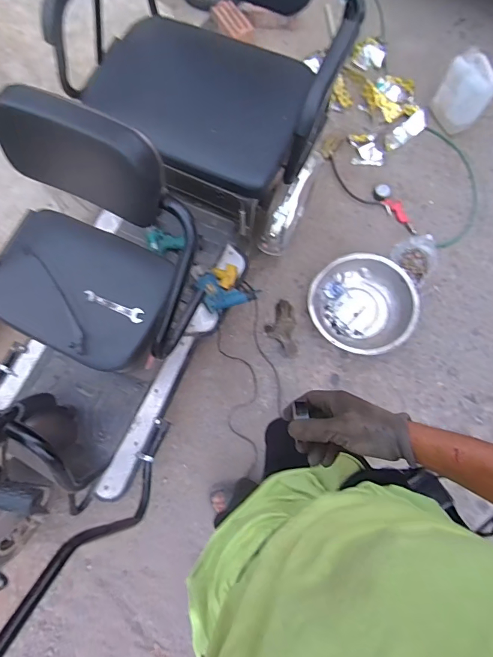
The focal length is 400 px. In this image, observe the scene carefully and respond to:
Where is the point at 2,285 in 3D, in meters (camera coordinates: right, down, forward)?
(-0.628, -0.111, 0.963)

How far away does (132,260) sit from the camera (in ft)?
3.316

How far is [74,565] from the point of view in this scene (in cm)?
135.8

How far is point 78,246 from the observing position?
99.9cm

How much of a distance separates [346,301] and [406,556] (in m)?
1.374

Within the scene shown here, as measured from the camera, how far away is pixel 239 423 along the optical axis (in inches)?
58.03

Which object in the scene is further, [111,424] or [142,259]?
[111,424]

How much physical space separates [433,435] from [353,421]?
84 millimetres

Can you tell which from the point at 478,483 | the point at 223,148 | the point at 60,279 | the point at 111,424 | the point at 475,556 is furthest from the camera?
the point at 223,148

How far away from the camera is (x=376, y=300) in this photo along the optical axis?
1.580m

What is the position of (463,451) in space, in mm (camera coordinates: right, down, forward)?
(229, 131, 452)

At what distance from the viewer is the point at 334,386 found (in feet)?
4.984

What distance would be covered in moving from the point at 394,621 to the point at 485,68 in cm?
196.9

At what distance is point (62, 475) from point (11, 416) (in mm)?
213

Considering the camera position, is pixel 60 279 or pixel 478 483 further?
pixel 60 279

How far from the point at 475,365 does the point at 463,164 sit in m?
0.863

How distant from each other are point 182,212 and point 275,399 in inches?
36.29

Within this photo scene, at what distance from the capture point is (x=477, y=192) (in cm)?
174.6

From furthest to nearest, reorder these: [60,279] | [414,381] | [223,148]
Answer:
[414,381]
[223,148]
[60,279]

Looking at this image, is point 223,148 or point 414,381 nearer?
point 223,148

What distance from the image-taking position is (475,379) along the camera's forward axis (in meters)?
1.585

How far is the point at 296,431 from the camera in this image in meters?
0.498

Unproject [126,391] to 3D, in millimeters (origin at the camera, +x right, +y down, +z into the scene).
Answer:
(-410, 212, 1316)
